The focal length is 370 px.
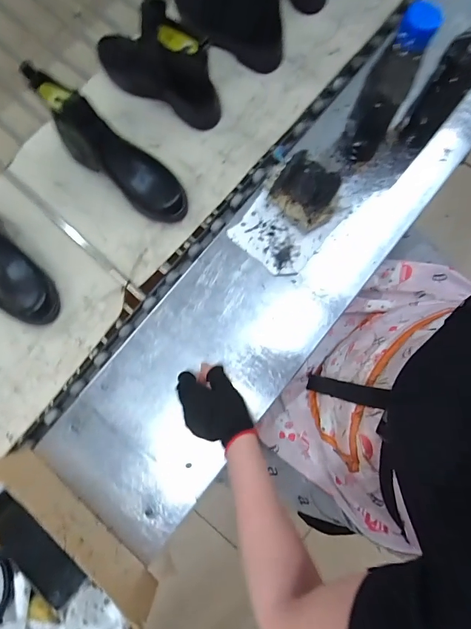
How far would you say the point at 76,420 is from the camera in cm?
54.5

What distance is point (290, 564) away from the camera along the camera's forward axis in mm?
326

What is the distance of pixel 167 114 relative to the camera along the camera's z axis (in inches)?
26.10

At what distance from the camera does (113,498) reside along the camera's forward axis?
0.531 meters

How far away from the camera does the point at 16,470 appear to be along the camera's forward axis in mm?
464

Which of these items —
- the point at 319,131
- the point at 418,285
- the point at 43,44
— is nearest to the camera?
the point at 418,285

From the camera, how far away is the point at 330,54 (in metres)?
0.679

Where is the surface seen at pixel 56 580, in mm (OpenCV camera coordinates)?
(-226, 337, 470)

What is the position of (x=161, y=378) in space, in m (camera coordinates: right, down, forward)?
(-0.111, 0.095, 0.555)

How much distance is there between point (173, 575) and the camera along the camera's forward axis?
1.194 m

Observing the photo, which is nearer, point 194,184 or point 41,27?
point 194,184

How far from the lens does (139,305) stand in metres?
0.606

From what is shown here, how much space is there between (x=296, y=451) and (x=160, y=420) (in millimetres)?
201

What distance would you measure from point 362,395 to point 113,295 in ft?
1.352

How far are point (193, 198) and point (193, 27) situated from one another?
0.297 m

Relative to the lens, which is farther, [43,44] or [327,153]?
[43,44]

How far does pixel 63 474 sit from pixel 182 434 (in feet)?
0.581

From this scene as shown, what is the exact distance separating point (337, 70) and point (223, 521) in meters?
1.241

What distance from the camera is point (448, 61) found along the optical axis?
0.489 metres

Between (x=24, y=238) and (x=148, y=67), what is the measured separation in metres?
0.350

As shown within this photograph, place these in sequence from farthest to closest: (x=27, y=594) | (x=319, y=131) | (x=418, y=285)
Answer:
1. (x=319, y=131)
2. (x=418, y=285)
3. (x=27, y=594)

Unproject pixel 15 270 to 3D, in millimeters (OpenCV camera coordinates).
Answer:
(-330, -66, 554)

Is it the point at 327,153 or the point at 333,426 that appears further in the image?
the point at 327,153
